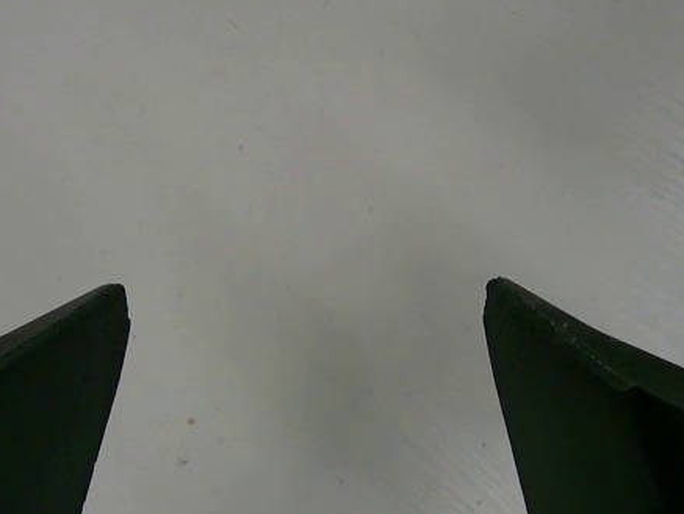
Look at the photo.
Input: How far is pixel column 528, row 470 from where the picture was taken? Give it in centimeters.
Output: Pixel column 528, row 470 sits about 12.2 centimeters away.
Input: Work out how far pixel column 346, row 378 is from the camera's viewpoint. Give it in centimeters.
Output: Around 34.4 centimeters.
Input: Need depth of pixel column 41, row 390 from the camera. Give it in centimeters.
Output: I'd estimate 10.4 centimeters.
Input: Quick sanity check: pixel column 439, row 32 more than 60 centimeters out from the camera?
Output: Nope.
